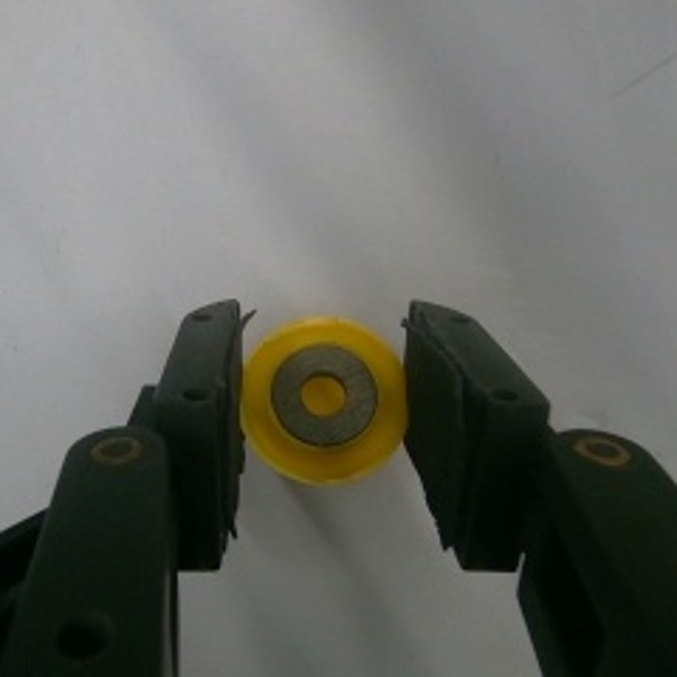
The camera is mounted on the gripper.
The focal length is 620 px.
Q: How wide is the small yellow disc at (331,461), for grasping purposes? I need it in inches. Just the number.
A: 0.9
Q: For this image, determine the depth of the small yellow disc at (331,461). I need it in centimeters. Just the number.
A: 8.9
